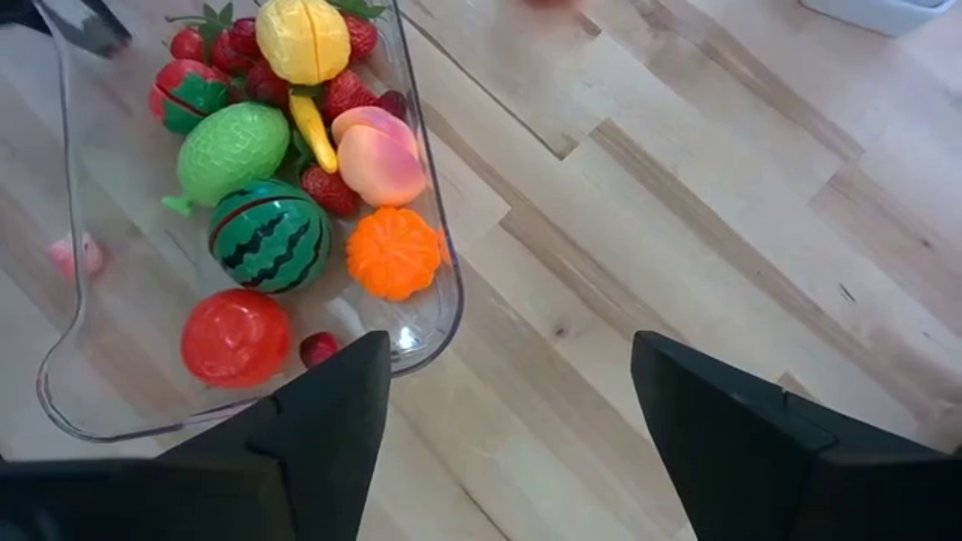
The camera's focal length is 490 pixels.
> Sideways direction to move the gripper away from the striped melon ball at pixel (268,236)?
Right
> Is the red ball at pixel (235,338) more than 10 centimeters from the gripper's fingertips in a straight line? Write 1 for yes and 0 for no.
1
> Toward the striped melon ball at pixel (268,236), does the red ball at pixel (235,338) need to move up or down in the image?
Up
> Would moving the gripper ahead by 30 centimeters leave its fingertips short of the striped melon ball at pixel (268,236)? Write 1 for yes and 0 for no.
0
